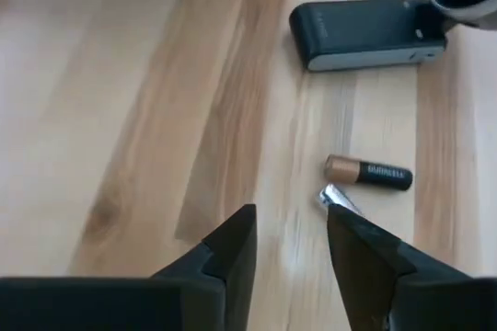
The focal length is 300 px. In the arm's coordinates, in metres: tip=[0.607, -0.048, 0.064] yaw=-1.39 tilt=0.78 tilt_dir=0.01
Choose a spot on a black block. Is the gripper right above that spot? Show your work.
Black block: at (369, 37)
Spot straight below the gripper: (266, 241)
Offset right in the picture ≈ 0.063 m
Offset up in the picture ≈ 0.126 m
Picture right, in the arm's axes = (cos(yaw), sin(yaw)) = (cos(-1.39), sin(-1.39)) = (0.180, -0.984)
Picture up, in the arm's axes = (-sin(yaw), cos(yaw)) = (0.984, 0.180)
Move = offset right × picture right + offset up × picture up = 0.063 × (0.180, -0.984) + 0.126 × (0.984, 0.180) = (0.135, -0.039) m
Target = tip + move = (0.607, -0.048) + (0.135, -0.039) = (0.742, -0.087) m
Distance to move = √(0.135² + (-0.039)²) = 0.141 m
Lined up (within 0.02 m)? 0.141 ≥ 0.02, so no
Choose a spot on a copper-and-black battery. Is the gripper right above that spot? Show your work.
Copper-and-black battery: at (369, 172)
Spot straight below the gripper: (266, 241)
Offset right in the picture ≈ 0.058 m
Offset up in the picture ≈ 0.038 m
Picture right, in the arm's axes = (cos(yaw), sin(yaw)) = (cos(-1.39), sin(-1.39)) = (0.180, -0.984)
Picture up, in the arm's axes = (-sin(yaw), cos(yaw)) = (0.984, 0.180)
Move = offset right × picture right + offset up × picture up = 0.058 × (0.180, -0.984) + 0.038 × (0.984, 0.180) = (0.048, -0.050) m
Target = tip + move = (0.607, -0.048) + (0.048, -0.050) = (0.655, -0.098) m
Distance to move = √(0.048² + (-0.050)²) = 0.069 m
Lined up (within 0.02 m)? 0.069 ≥ 0.02, so no
